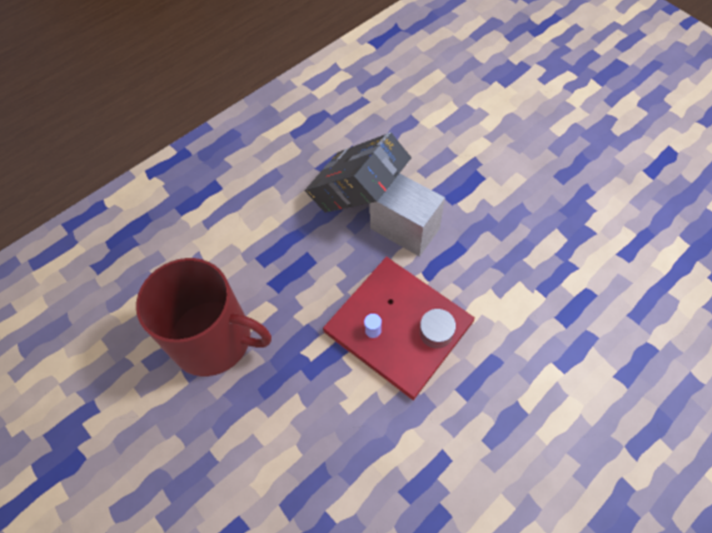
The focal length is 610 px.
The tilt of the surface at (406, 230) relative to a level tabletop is 90°.
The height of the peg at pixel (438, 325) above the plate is 2.2 cm.
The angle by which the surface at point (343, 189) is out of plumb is 0°.
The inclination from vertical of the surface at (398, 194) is 90°.
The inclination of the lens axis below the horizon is 63°.
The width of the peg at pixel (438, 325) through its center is 3.7 cm.
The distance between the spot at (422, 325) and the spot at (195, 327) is 25.4 cm.
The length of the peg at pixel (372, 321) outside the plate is 2.6 cm.
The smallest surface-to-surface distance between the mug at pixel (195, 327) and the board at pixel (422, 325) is 6.2 cm.
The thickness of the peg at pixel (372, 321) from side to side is 1.7 cm.
